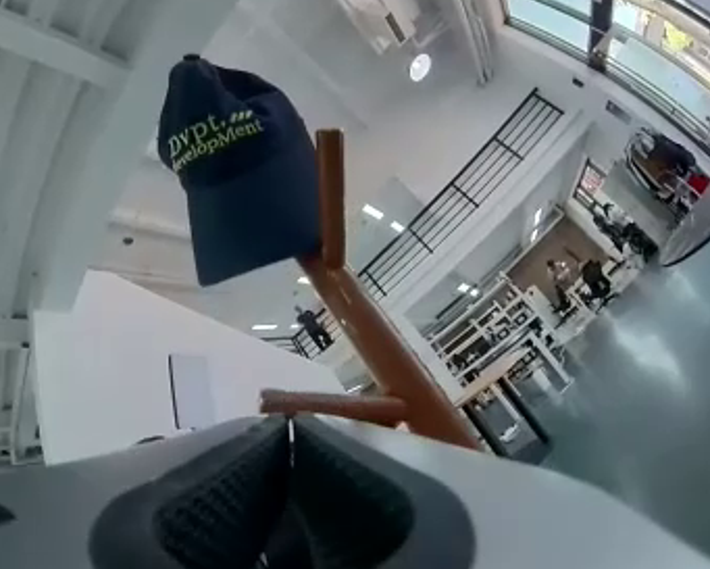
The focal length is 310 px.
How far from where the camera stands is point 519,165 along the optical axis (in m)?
5.68

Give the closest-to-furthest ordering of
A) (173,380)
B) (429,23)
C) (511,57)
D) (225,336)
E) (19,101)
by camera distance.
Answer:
(19,101) → (173,380) → (225,336) → (429,23) → (511,57)

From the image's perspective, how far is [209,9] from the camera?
846 mm

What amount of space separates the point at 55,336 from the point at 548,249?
364.59 inches

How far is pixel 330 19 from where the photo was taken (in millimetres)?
3847

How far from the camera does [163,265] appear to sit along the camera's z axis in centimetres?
590.8

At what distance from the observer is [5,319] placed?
137.0 cm

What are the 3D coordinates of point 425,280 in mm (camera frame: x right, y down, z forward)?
(1391, -75, 6247)

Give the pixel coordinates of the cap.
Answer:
(238,174)

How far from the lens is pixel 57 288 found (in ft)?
4.25

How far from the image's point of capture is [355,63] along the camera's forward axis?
474.6 centimetres

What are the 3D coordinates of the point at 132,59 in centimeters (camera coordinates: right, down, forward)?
(-83.7, -89.1, 84.9)

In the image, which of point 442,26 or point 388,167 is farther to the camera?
point 388,167

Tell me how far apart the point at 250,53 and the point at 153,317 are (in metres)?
3.83

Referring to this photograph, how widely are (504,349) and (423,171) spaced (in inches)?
148.69

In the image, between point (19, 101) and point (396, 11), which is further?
point (396, 11)

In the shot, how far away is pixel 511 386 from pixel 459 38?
245.80 inches

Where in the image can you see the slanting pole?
[369,319]

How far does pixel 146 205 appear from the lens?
4747 millimetres
